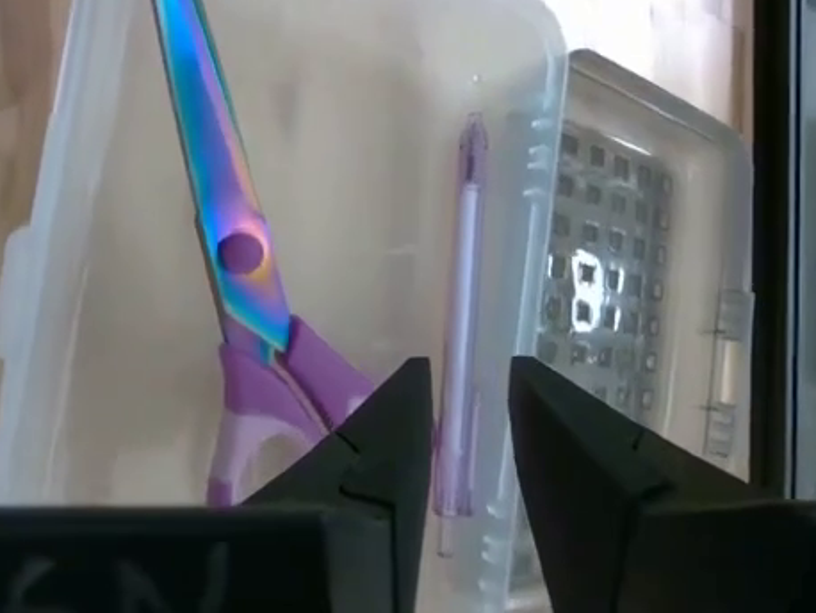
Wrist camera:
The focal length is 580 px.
Q: Looking down the gripper's axis, how far ahead of the tips is the thin pale purple pen at (464, 310)? No need to be exact.
A: 3 inches.
